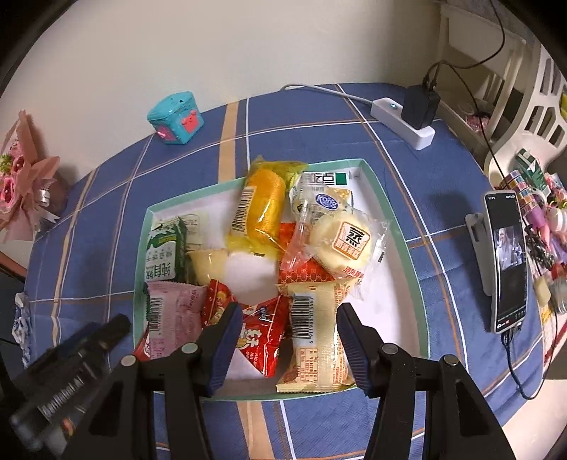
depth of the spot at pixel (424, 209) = 23.1 centimeters
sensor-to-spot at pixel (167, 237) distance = 20.3 centimeters
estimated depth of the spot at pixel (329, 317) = 14.7 centimeters
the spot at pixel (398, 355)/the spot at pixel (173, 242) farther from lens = the spot at pixel (173, 242)
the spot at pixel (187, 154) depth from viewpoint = 32.4 centimeters
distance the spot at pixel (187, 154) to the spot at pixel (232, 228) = 21.9 centimeters
